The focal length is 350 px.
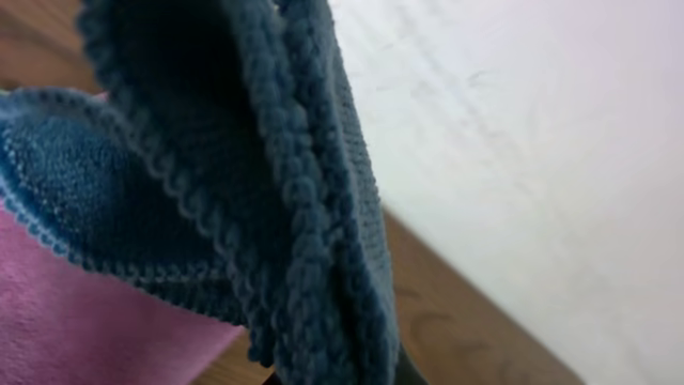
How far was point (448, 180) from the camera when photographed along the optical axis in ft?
1.301

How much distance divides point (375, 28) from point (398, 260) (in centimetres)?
26.6

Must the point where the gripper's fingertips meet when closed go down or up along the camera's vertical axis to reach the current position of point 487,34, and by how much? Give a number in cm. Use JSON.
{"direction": "up", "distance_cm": 15.4}

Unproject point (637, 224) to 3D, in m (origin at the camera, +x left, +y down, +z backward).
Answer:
(-0.327, 0.034, -0.384)

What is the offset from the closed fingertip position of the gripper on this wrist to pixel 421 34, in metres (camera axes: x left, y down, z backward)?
(-0.062, -0.160, -0.180)

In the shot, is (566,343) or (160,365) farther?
(566,343)

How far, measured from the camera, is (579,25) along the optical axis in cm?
24.1

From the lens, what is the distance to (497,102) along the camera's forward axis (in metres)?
0.306

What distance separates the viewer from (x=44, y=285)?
142mm

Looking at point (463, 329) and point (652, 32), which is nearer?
point (652, 32)

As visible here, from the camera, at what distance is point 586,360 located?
758 mm

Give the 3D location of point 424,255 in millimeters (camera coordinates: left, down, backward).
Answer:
(-108, 84, -471)

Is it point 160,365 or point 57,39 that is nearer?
point 160,365

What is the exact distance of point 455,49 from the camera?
0.911 feet

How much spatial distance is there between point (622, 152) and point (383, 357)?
0.358 metres

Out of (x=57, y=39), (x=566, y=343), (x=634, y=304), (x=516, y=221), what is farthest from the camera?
(x=566, y=343)

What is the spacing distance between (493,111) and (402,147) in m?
0.096

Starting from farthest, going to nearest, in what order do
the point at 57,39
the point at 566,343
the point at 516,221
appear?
1. the point at 566,343
2. the point at 516,221
3. the point at 57,39

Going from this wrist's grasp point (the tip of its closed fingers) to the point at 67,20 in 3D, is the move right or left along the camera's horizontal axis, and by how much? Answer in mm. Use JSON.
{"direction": "left", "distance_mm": 192}

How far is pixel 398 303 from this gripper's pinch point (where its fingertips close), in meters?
0.341

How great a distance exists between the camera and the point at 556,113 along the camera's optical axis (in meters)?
0.299

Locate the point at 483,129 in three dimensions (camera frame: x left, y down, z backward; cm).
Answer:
(-13.3, -6.1, -33.2)

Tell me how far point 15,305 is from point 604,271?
1.952ft

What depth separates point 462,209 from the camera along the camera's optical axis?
0.431 meters

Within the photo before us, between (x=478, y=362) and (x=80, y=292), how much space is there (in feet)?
1.722

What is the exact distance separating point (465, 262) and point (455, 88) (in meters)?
0.301

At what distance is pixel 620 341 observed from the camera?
644 mm
